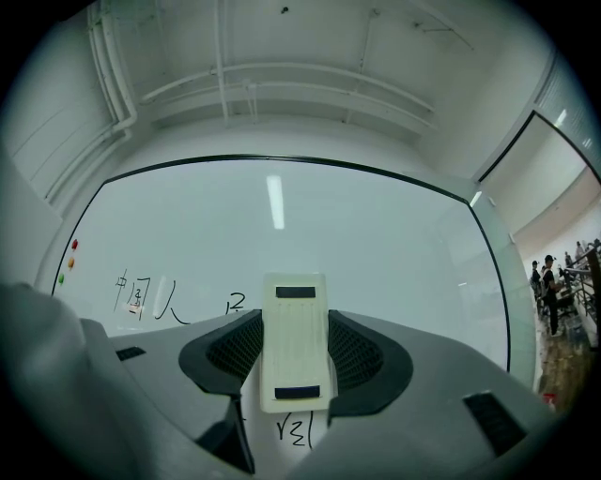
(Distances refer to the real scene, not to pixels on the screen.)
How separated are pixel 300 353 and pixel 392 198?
0.262 metres

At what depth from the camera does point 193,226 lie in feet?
0.537

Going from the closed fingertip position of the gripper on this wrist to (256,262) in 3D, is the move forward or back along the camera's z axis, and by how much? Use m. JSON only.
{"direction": "forward", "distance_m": 0.042}

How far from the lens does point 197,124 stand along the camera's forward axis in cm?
122.2

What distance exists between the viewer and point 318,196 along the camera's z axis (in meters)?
0.201

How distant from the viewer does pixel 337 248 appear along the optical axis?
0.533 feet

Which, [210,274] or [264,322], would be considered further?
[210,274]

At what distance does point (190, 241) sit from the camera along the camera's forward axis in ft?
0.502

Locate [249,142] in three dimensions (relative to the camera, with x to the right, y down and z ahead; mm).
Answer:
(-396, -781, 965)

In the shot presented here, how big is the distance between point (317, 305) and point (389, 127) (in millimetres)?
2331

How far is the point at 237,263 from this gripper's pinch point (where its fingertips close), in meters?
0.077

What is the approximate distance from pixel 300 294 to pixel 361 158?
1.239 metres

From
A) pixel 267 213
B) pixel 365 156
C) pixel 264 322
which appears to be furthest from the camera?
pixel 365 156

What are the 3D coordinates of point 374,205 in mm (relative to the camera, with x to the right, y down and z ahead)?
(117, -55, 203)

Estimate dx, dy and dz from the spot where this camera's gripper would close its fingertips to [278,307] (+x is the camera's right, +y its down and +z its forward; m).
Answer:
(-0.010, 0.000, 0.001)

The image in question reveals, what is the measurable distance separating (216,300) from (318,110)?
2.098m

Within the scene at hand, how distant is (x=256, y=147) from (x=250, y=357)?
46.91 inches

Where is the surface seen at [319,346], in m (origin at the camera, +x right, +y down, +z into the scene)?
(0.016, 0.084, 0.097)

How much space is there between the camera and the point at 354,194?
210mm

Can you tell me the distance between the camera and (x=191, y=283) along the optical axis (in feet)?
0.425

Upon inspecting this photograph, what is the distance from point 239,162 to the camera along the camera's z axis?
0.767ft

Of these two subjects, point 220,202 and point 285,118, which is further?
point 285,118

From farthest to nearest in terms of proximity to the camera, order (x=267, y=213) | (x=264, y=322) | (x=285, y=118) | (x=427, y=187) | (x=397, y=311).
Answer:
(x=285, y=118), (x=427, y=187), (x=267, y=213), (x=397, y=311), (x=264, y=322)

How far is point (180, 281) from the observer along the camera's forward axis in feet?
0.423

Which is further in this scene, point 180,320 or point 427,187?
point 427,187

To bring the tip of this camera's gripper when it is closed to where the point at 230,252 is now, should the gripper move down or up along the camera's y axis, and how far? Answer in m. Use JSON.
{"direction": "up", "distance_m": 0.040}

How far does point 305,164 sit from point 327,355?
0.898 ft
